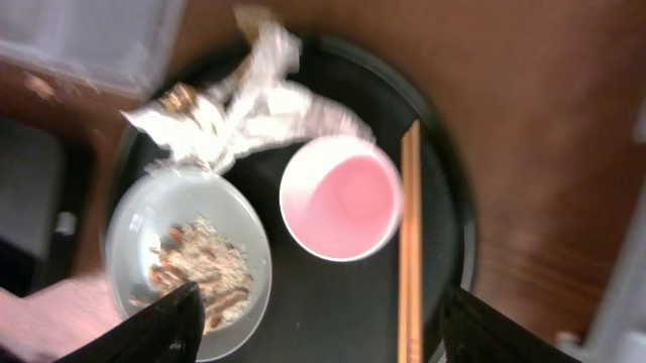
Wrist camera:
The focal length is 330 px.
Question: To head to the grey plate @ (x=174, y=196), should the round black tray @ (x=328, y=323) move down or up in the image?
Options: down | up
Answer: up

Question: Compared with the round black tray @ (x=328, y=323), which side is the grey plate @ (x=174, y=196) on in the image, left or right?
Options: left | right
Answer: left

